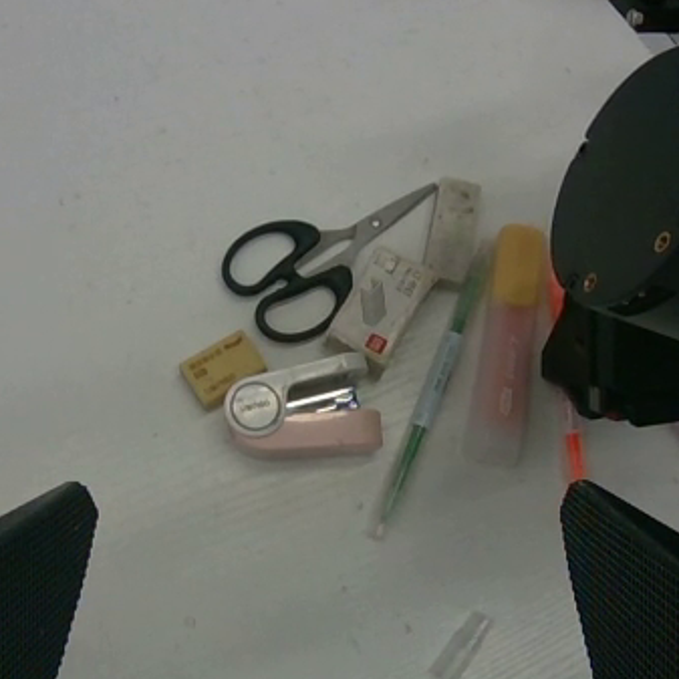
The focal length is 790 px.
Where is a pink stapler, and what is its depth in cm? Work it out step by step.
Pixel: (297, 412)
Edges: (232, 433), (357, 403)
Size in pixels = √((357 - 232)² + (433 - 403)²) = 129 px
Actual size ≈ 5.5 cm
Distance from the camera = focal length × actual size / size in pixels = 790 × 5.5 / 129 = 33.7 cm
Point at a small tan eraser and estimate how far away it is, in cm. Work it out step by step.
Pixel: (224, 361)
Edges: (194, 388), (254, 348)
Size in pixels = √((254 - 194)² + (388 - 348)²) = 72 px
Actual size ≈ 3.1 cm
Distance from the camera = focal length × actual size / size in pixels = 790 × 3.1 / 72 = 34.0 cm
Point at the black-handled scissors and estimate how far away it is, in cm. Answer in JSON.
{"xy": [311, 240], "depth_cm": 37.0}
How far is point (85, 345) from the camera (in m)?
0.35
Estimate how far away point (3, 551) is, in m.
0.11
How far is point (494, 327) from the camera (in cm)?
36.6
